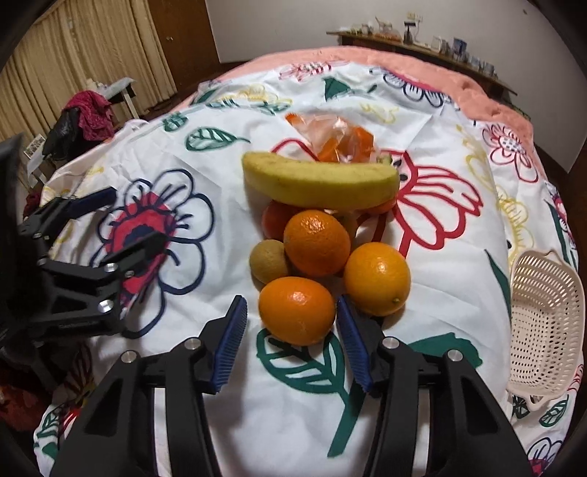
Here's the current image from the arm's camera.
Point to an orange. (Use "missing" if it's out of view.)
Answer: x=297, y=310
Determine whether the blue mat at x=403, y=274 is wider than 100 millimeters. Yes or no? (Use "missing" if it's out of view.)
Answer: missing
Where in the image do you see a yellow banana, and how far from the camera (in mm)? (Use "missing" if it's out of view.)
Answer: x=319, y=184, 122 millimeters
Find the bedspread and give the pixel. (Use "missing" if it's out of view.)
Answer: x=459, y=294
